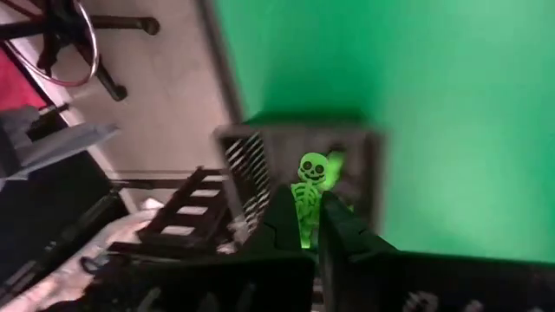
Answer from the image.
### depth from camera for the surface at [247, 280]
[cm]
3.6 centimetres

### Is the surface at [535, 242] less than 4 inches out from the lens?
nope

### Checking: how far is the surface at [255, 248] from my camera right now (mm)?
64 millimetres

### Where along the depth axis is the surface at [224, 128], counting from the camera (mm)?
205 millimetres

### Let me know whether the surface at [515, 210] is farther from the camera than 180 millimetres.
yep

